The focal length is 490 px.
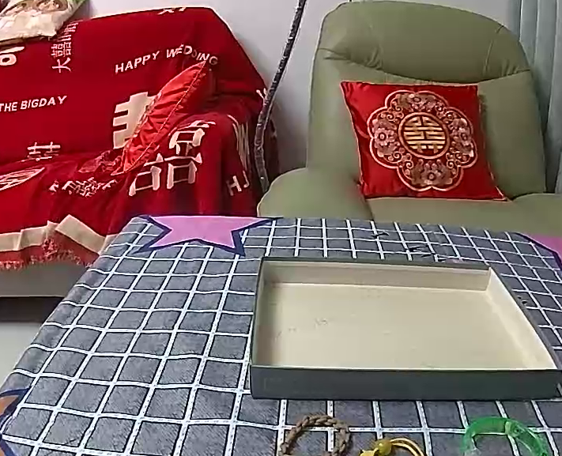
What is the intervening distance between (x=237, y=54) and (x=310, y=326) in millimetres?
1523

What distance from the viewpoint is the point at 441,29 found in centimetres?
147.8

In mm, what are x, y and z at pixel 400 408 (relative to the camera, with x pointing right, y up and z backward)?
(104, -150, -387)

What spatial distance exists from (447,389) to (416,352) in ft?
0.237

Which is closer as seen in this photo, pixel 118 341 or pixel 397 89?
pixel 118 341

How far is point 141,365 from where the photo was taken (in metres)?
0.437

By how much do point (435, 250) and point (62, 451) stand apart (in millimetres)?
562

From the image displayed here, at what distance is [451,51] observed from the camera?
146.9 cm

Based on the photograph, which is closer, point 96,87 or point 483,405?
point 483,405

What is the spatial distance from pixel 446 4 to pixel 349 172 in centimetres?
105.0

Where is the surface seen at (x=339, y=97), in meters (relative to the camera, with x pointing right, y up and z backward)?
(0.179, 0.405, -1.457)

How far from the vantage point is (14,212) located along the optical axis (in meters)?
1.233

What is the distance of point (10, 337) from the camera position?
1.314m

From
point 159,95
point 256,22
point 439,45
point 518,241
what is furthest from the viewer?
point 256,22

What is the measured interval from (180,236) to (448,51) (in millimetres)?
1187

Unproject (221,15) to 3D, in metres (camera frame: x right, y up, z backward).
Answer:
(-0.224, 0.895, -1.882)

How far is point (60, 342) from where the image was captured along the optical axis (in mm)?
463

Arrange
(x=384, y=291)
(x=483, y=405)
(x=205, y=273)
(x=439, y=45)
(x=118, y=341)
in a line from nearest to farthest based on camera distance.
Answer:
(x=483, y=405)
(x=118, y=341)
(x=384, y=291)
(x=205, y=273)
(x=439, y=45)

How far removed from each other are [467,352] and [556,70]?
1.448 metres

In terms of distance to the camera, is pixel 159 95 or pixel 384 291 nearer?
pixel 384 291

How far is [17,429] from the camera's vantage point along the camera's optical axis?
34.3cm

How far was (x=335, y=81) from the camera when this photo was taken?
1.482 meters

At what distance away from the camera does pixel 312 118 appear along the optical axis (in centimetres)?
153.4
